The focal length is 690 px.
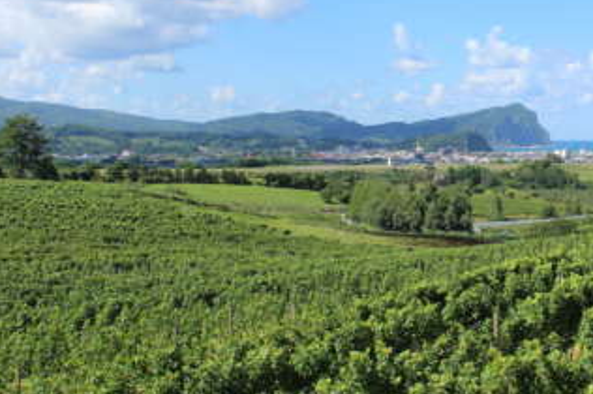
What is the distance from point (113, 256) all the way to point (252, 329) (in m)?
22.0

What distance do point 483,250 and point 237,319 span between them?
82.6 ft

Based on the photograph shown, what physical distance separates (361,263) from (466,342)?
29.4 meters

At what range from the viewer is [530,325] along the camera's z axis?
2284 cm

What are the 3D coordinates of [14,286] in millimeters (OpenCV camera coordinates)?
(-14581, 4643, 40881)

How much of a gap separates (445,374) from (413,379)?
2.24 metres

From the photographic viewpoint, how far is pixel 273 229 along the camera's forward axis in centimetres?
7172

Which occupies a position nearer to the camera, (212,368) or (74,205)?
(212,368)

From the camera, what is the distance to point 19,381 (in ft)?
81.1

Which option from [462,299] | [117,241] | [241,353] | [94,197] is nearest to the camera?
[241,353]

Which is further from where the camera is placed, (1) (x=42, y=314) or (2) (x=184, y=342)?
(1) (x=42, y=314)

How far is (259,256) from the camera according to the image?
57.6 meters

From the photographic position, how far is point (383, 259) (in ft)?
172

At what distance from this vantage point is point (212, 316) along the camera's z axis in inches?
1375

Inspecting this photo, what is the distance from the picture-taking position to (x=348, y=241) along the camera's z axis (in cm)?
7430

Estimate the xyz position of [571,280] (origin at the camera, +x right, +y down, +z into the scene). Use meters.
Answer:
(10.63, 3.32, 25.62)

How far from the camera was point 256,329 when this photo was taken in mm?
32061

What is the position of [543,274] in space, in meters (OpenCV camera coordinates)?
(11.19, 3.62, 30.22)

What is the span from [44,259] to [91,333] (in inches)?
707

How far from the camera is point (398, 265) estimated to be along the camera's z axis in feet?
155

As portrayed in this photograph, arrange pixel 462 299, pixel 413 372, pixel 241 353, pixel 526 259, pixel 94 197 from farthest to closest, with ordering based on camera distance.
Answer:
pixel 94 197 > pixel 526 259 > pixel 462 299 > pixel 241 353 > pixel 413 372

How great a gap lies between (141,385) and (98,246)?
3852 cm

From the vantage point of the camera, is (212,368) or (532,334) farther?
(532,334)
